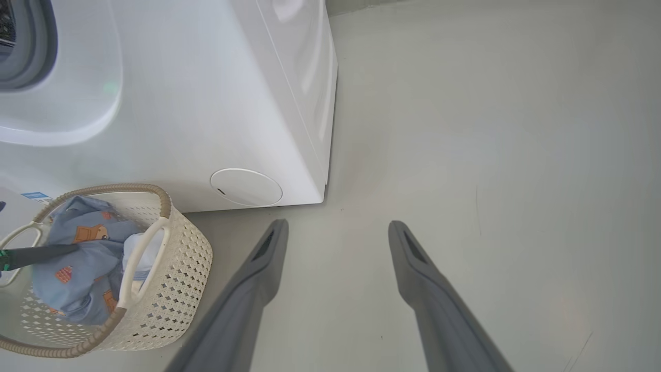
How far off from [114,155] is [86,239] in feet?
0.45

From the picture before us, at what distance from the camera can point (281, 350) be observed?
0.33m

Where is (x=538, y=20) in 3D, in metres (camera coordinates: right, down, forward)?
(0.493, -0.394, 0.574)

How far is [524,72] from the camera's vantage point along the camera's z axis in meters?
0.49

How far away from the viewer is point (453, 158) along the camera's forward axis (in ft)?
1.40

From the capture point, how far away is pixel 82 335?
0.33 meters

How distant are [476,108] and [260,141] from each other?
408mm

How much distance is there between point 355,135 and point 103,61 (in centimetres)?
38.7

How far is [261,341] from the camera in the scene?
340 millimetres

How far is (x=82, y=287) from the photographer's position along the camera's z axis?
1.045ft

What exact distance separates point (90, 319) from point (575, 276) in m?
0.65

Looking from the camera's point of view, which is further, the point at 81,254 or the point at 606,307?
the point at 81,254

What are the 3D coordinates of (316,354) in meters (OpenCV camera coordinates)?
(-0.019, 0.214, 0.316)

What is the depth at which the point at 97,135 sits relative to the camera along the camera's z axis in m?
0.30

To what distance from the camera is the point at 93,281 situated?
0.34 meters

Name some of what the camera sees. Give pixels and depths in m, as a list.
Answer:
- basket (170, 289): 0.319 m
- white washing machine (206, 103): 0.256 m

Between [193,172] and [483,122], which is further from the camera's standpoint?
[483,122]
